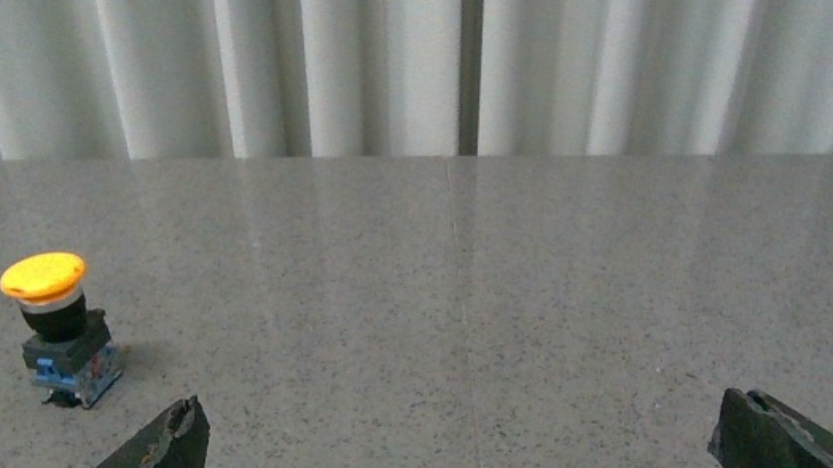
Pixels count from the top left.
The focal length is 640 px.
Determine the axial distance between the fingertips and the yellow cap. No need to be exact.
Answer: 190 mm.
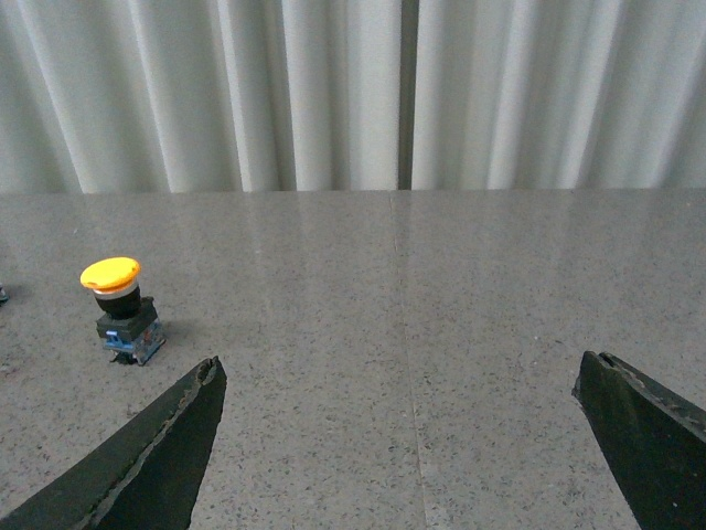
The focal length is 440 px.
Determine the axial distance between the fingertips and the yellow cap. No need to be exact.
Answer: 190 mm.
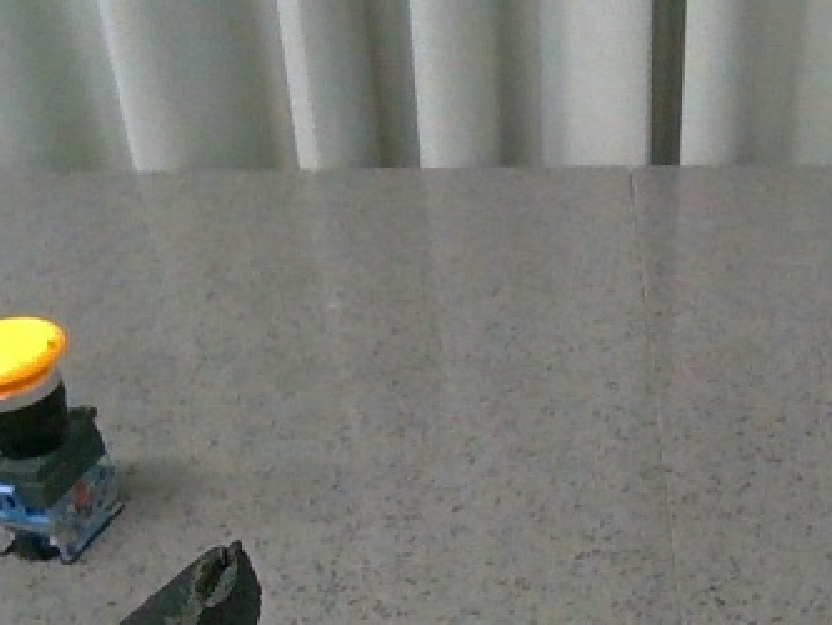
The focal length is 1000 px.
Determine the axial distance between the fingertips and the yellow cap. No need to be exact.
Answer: 190 mm.
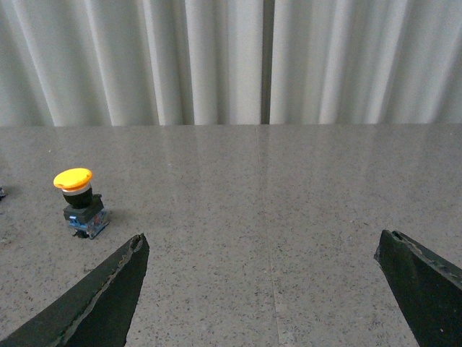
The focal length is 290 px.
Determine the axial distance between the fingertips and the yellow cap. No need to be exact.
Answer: 189 mm.
